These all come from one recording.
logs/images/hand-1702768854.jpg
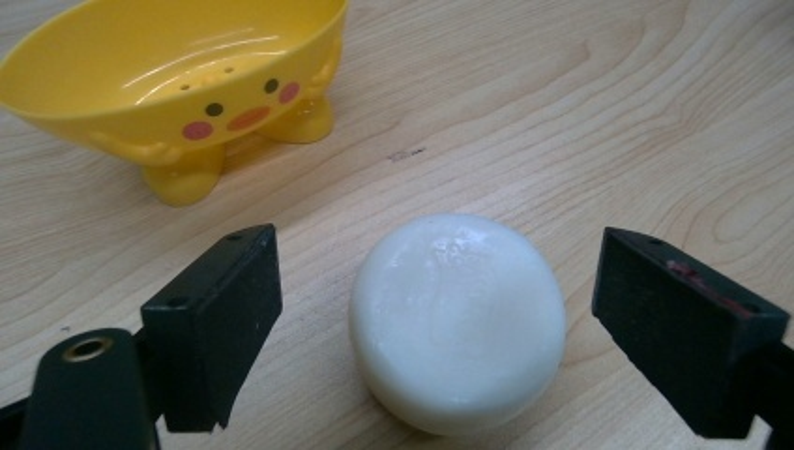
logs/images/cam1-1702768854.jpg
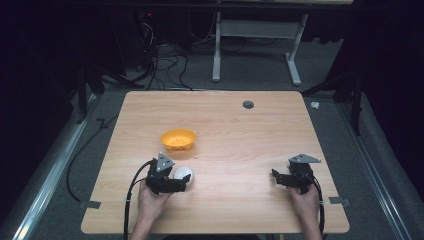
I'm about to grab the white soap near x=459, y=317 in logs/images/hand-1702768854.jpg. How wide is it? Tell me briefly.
About 61 millimetres.
